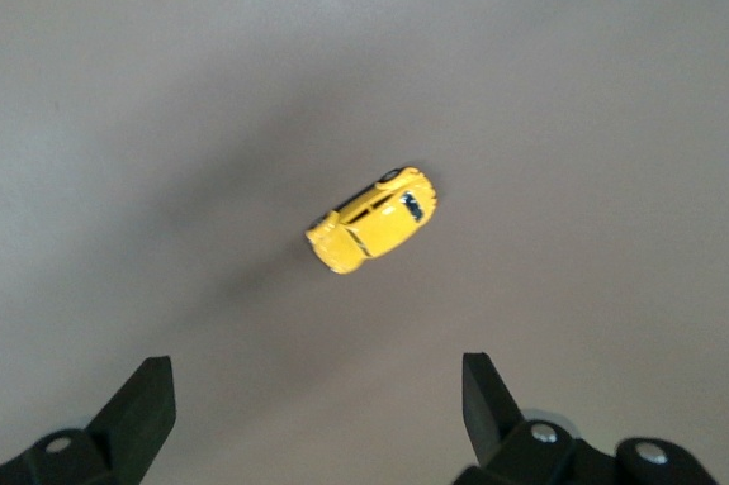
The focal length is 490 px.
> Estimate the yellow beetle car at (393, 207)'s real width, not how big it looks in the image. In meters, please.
0.052 meters
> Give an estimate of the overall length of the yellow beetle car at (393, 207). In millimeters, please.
108 millimeters
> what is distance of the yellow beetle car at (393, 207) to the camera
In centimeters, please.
37.8 centimeters
